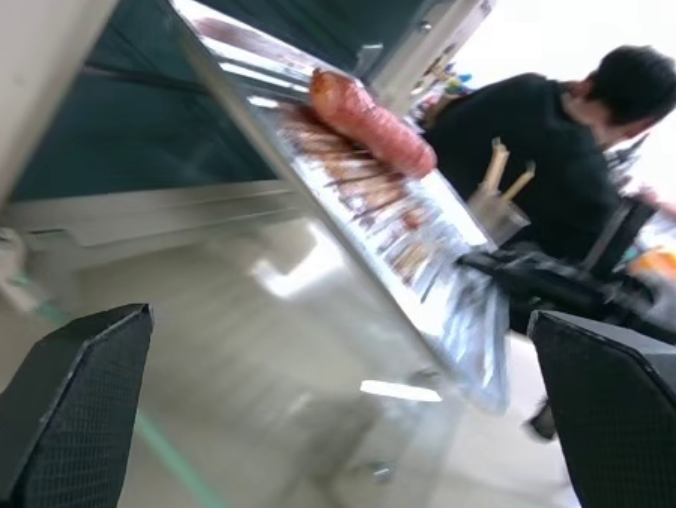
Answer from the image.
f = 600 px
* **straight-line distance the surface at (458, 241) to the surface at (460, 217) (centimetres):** 4.3
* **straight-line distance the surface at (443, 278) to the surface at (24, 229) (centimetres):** 16.4
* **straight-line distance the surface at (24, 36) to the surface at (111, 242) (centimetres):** 11.2
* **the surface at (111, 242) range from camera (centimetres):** 23.3
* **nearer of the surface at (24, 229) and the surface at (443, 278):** surface at (24, 229)
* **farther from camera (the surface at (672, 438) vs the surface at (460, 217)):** surface at (460, 217)
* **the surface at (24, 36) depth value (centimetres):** 13.2
